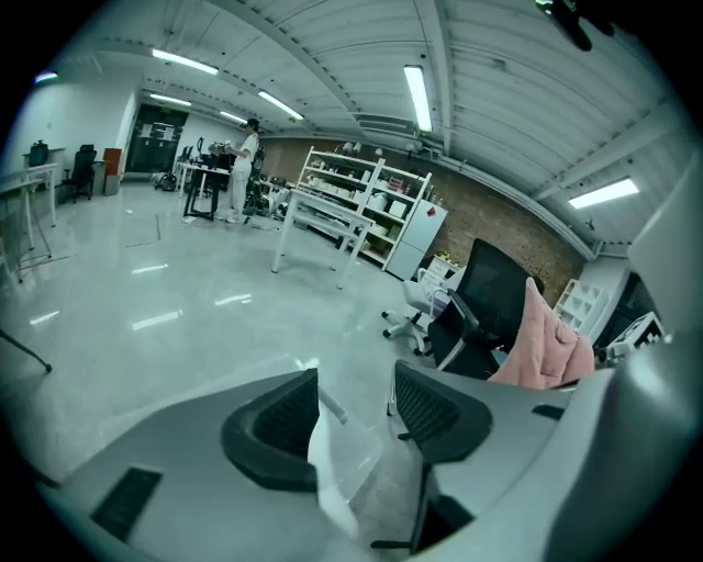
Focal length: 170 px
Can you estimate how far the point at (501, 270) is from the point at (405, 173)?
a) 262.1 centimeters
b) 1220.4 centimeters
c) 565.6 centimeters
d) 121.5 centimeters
a
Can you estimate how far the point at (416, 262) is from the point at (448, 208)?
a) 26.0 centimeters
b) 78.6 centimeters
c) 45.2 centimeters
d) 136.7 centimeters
d
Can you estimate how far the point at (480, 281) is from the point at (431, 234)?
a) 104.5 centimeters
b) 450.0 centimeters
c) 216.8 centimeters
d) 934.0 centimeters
c
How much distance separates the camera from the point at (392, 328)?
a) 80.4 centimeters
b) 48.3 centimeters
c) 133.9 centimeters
c
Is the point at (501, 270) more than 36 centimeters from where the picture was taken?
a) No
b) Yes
b
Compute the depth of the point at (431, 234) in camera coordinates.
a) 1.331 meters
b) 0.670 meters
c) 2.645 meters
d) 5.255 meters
c
